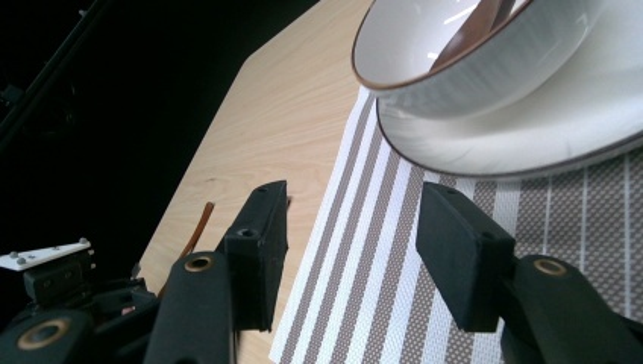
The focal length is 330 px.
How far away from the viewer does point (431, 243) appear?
9.4 cm

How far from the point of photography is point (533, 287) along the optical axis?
0.199 feet

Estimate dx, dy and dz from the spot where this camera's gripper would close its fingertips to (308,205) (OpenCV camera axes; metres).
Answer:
(-0.019, 0.014, 0.172)

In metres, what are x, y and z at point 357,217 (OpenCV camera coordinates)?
(0.025, 0.025, 0.231)

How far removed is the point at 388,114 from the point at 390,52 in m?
0.039

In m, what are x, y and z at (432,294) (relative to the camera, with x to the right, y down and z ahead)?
(0.056, 0.056, 0.164)

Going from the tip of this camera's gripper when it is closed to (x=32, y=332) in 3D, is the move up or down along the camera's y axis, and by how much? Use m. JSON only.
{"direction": "down", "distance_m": 0.018}

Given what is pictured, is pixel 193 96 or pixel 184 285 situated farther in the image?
pixel 193 96

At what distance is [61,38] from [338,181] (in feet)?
3.820

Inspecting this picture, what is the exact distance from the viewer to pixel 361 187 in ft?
0.798

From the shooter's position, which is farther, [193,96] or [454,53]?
[193,96]

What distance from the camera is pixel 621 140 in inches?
4.27

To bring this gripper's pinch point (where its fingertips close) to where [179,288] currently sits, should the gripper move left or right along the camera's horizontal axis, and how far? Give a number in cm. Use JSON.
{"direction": "left", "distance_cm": 3.5}

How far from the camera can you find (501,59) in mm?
119

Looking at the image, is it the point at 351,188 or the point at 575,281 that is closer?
the point at 575,281

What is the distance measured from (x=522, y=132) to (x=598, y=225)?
0.177ft

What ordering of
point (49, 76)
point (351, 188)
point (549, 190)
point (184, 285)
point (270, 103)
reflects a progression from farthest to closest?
point (49, 76) → point (270, 103) → point (351, 188) → point (549, 190) → point (184, 285)

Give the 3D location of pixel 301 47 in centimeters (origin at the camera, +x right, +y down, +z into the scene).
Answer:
(-3.1, -20.8, 51.0)

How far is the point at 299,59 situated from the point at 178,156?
36.30 inches

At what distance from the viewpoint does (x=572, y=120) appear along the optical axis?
14.6 cm

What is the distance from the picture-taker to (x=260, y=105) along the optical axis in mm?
522

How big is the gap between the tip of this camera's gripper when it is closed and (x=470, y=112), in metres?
0.077

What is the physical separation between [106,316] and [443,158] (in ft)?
1.211

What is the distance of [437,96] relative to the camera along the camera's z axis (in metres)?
0.136

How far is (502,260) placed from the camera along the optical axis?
0.225ft

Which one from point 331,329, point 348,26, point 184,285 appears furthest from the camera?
point 348,26

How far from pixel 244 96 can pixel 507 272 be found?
0.607 metres
